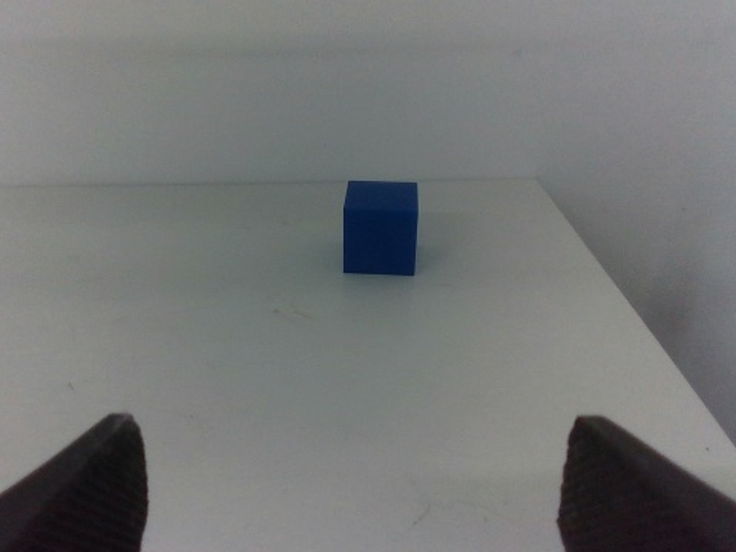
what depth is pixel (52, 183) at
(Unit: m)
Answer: 0.638 meters.
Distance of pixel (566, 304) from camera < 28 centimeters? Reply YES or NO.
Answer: NO.
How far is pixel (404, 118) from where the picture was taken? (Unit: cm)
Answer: 62.8 centimeters.
